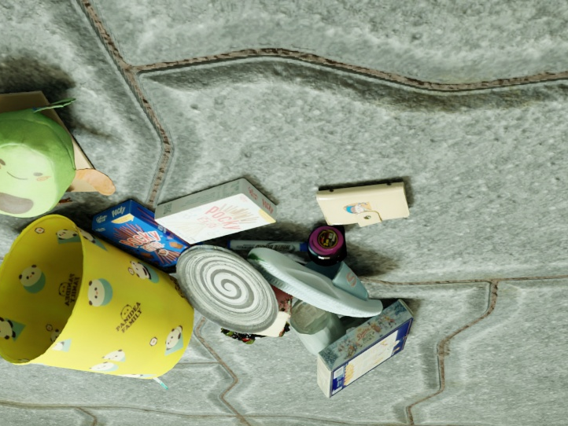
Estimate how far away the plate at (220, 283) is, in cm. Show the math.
Edges: (178, 257), (274, 320)
Real span parallel to the image plane: about 17.9 cm
Span in the image = sqrt((274 - 178)^2 + (320 - 257)^2) = 115 px
Focal length: about 720 px
Depth = focal length * real span / span in the image = 720 * 17.9 / 115 = 112.1 cm
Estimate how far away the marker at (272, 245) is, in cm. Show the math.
Edges: (228, 245), (307, 247)
Real span parallel to the image plane: about 12.1 cm
Span in the image = sqrt((307 - 228)^2 + (247 - 245)^2) = 79 px
Depth = focal length * real span / span in the image = 720 * 12.1 / 79 = 110.3 cm
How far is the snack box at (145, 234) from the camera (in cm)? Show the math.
Edges: (93, 215), (175, 265)
Real span parallel to the image plane: about 14.6 cm
Span in the image = sqrt((175 - 93)^2 + (265 - 215)^2) = 96 px
Depth = focal length * real span / span in the image = 720 * 14.6 / 96 = 109.5 cm
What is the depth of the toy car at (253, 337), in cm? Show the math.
Edges: (221, 332), (289, 327)
Real span parallel to the image plane: about 13.2 cm
Span in the image = sqrt((289 - 221)^2 + (332 - 327)^2) = 68 px
Depth = focal length * real span / span in the image = 720 * 13.2 / 68 = 139.8 cm
